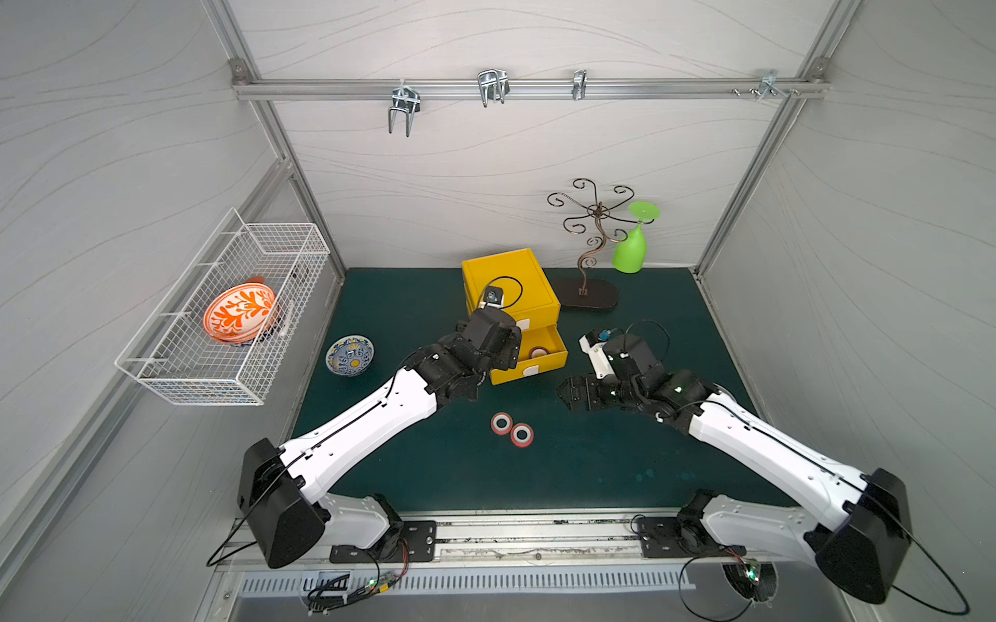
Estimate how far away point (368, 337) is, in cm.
100.5
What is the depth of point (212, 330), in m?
0.63
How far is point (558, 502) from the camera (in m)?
0.80
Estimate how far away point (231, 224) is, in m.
0.77
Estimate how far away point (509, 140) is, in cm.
94.2
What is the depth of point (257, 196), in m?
0.84
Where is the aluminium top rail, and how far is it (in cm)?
(813, 89), 80.6 cm
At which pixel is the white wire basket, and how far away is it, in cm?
(226, 328), 65.8 cm
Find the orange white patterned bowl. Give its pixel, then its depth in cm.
(239, 313), 68.3 cm
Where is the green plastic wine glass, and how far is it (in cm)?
(628, 254), 97.5 cm
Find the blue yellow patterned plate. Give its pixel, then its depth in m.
(349, 356), 1.016 m
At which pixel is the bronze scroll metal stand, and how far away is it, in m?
(581, 292), 1.154 m
